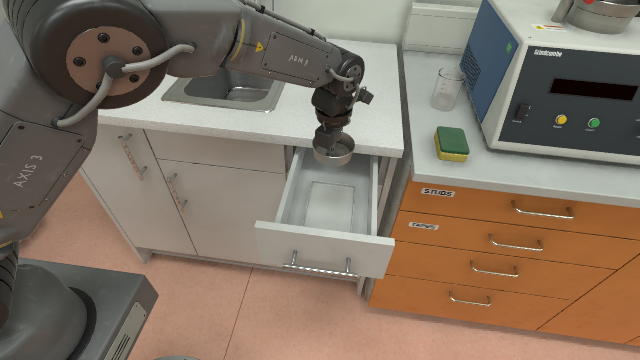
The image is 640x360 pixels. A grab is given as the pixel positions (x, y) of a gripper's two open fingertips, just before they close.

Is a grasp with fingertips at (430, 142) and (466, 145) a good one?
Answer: Yes

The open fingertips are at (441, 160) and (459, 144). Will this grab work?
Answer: No

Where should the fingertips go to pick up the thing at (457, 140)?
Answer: [[432, 149], [469, 155]]

